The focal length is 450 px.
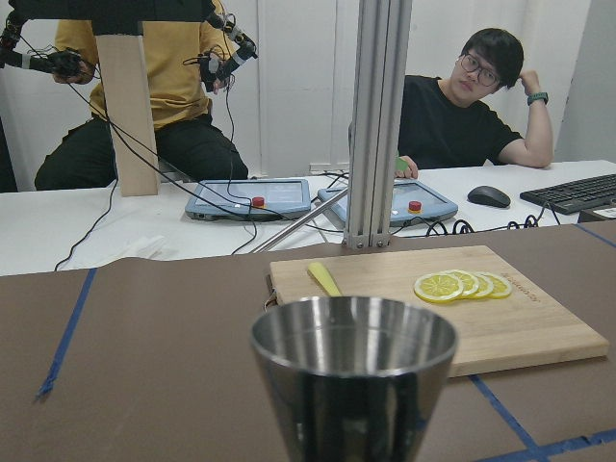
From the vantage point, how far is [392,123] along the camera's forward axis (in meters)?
0.612

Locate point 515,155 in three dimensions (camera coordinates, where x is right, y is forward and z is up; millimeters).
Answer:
(714, 1544, 269)

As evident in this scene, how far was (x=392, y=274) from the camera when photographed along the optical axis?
584 mm

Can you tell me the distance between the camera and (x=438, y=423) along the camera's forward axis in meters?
0.386

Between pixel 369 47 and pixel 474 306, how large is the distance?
343mm

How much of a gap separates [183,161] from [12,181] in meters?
1.210

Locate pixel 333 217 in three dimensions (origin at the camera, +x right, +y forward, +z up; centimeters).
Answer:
(5.9, 105.0, 3.9)

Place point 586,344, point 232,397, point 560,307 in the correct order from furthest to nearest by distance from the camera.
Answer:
1. point 560,307
2. point 586,344
3. point 232,397

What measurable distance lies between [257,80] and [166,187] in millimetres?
1322

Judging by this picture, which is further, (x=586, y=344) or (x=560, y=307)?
(x=560, y=307)

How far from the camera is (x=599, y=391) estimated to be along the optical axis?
0.424m

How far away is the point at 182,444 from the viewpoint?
362 millimetres

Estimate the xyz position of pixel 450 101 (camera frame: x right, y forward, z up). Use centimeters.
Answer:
(49.1, 154.5, 45.6)

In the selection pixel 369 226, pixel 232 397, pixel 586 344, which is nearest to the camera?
pixel 232 397

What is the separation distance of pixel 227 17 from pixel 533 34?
6.055ft

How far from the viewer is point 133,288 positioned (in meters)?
0.575

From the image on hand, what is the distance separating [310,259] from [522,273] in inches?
11.81

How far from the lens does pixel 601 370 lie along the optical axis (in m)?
0.451

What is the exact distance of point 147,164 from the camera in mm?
1161

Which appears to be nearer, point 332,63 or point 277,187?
point 277,187

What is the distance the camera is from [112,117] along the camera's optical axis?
3.617 ft

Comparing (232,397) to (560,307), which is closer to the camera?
(232,397)

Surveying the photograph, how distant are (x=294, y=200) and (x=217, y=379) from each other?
2.289 ft
